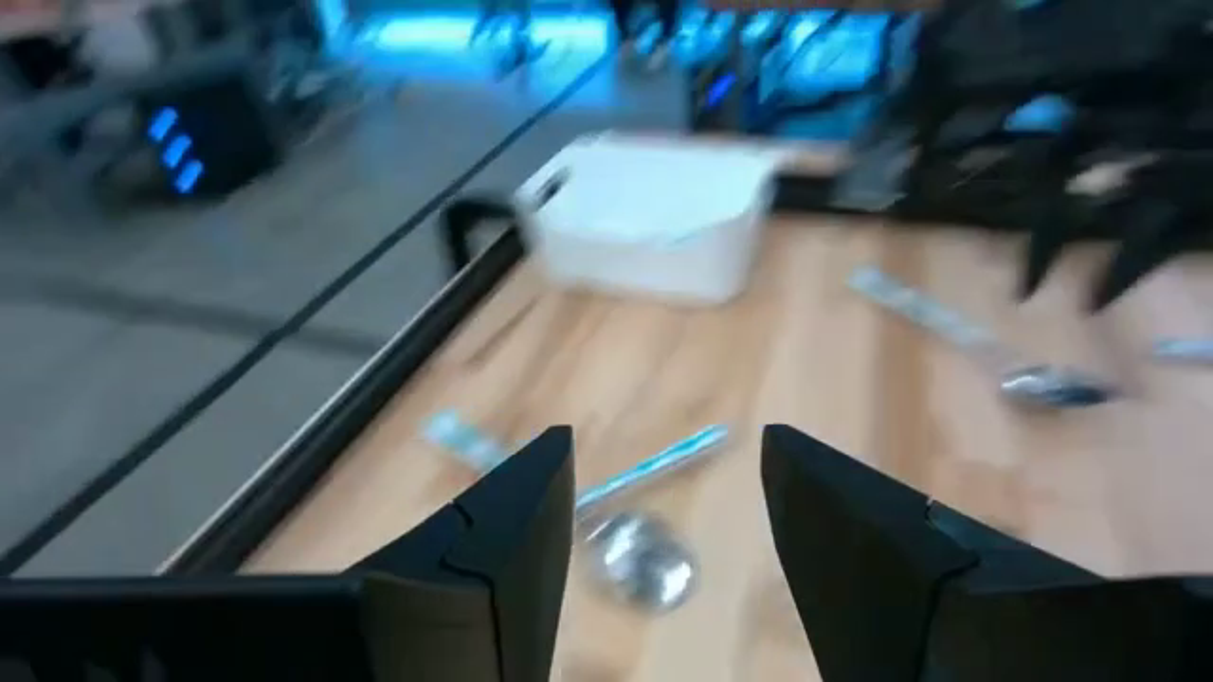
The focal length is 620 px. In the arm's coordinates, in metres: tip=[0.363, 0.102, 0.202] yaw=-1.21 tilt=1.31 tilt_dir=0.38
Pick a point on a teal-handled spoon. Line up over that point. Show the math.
Teal-handled spoon: pixel (643, 521)
Where the gripper would land: below the picture
Offset right in the picture ≈ -0.007 m
Offset up in the picture ≈ 0.146 m
Picture right, in the arm's axes = (cos(yaw), sin(yaw)) = (cos(-1.21), sin(-1.21)) = (0.353, -0.936)
Picture up, in the arm's axes = (-sin(yaw), cos(yaw)) = (0.936, 0.353)
Move = offset right × picture right + offset up × picture up = -0.007 × (0.353, -0.936) + 0.146 × (0.936, 0.353) = (0.134, 0.058) m
New position = tip + move = (0.363, 0.102) + (0.134, 0.058) = (0.497, 0.160) m
Distance to move = √(0.134² + 0.058²) = 0.146 m
Lined up already (within 0.02 m)? 0.146 ≥ 0.02, so no
